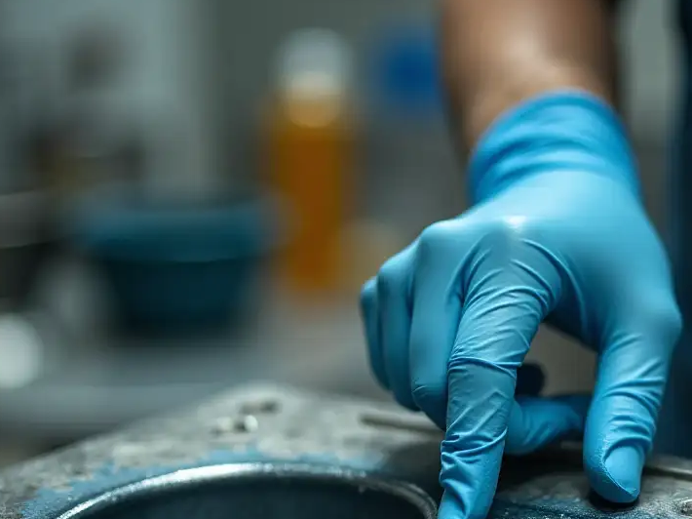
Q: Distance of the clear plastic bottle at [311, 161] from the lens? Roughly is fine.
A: 5ft
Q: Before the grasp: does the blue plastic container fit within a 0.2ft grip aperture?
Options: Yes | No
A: No
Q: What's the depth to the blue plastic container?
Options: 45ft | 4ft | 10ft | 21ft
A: 4ft
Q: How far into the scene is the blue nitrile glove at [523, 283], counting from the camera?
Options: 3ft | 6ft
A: 3ft
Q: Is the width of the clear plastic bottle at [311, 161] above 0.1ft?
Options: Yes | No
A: Yes
